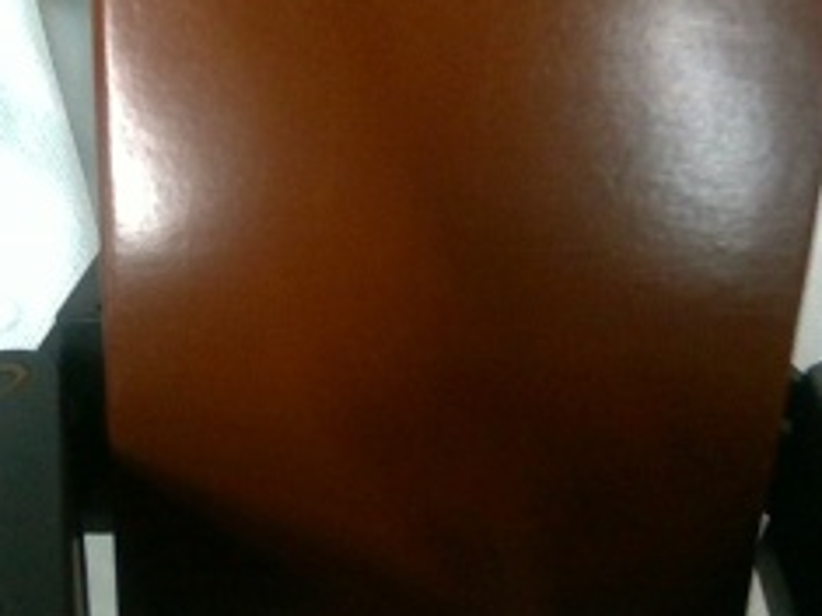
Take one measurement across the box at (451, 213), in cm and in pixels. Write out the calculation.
Actual size: about 6.1 cm
Edges: (106, 213), (813, 213)
Apparent size = 813 - 106 = 707 px
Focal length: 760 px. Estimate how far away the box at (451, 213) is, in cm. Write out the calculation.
Depth = focal length * actual size / apparent size = 760 * 6.1 / 707 = 6.6 cm
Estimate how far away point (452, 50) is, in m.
0.063
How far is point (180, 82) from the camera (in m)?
0.065
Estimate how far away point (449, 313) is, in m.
0.068
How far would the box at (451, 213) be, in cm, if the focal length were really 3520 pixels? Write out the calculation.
Depth = focal length * actual size / apparent size = 3520 * 6.1 / 707 = 30.4 cm
